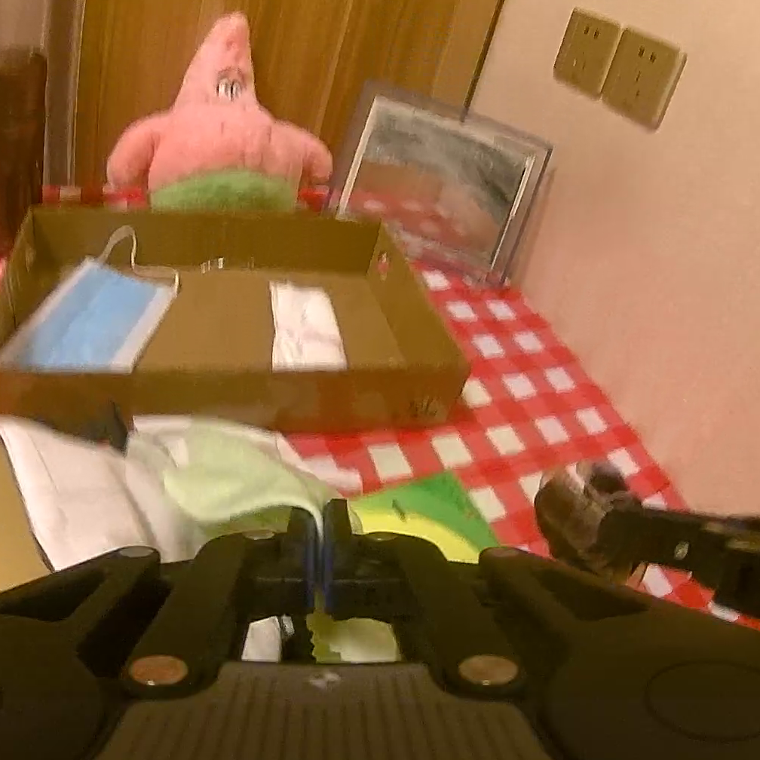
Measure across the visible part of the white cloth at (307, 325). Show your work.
Actual span ~ 5.2 cm
Endpoints: (274, 326), (337, 325)
Span in pixels = sqrt((337 - 274)**2 + (326 - 325)**2) = 63 px
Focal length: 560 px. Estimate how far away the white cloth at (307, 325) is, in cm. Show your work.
Distance from the camera = focal length * actual span / span in pixels = 560 * 5.2 / 63 = 46.2 cm
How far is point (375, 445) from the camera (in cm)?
40.8
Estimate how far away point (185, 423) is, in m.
0.34
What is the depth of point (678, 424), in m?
0.44
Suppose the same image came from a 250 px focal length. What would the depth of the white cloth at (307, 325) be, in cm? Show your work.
Distance from the camera = focal length * actual span / span in pixels = 250 * 5.2 / 63 = 20.6 cm
